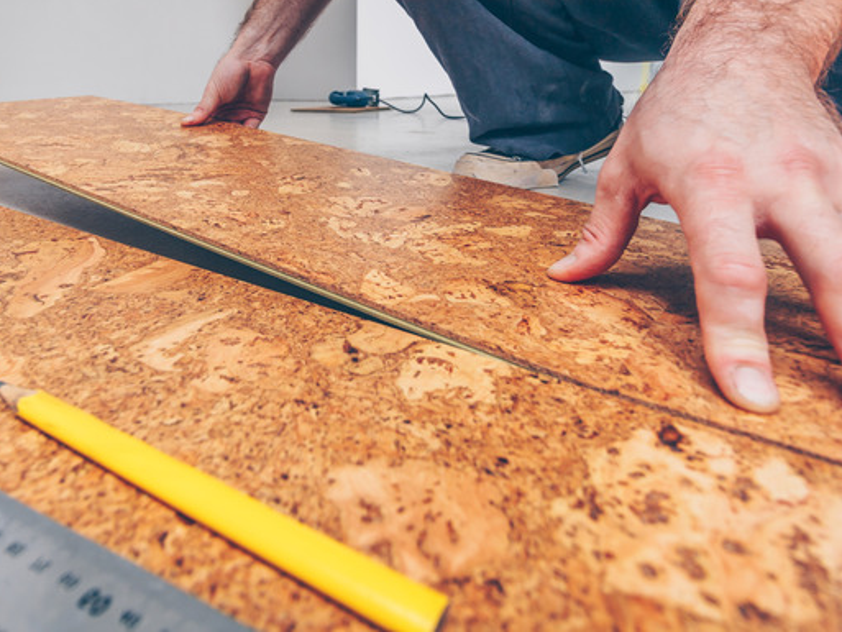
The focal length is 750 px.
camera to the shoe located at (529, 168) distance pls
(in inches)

It's 38.8 inches away.

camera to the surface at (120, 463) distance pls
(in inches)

It's 13.9 inches away.

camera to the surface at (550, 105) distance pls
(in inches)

It's 39.0 inches away.

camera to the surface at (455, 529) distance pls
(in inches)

It's 13.2 inches away.

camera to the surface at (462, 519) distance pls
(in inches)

It's 13.3 inches away.

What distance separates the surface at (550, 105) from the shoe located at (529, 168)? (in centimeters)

Somewhere around 8.8 centimeters.

